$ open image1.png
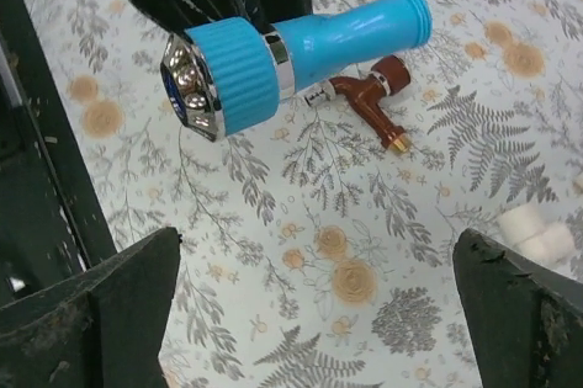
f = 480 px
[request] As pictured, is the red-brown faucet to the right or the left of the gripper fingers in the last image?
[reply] Right.
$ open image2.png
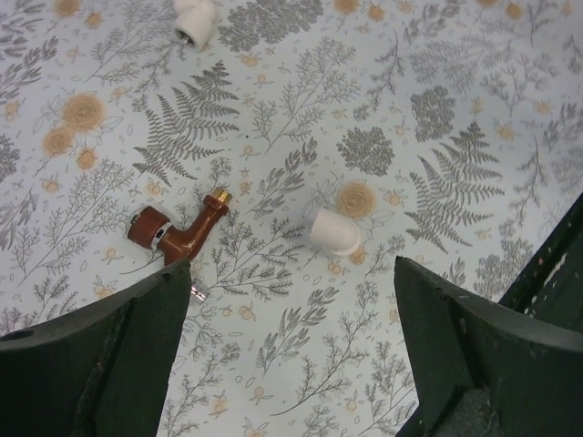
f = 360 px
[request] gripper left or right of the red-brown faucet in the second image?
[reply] Right.
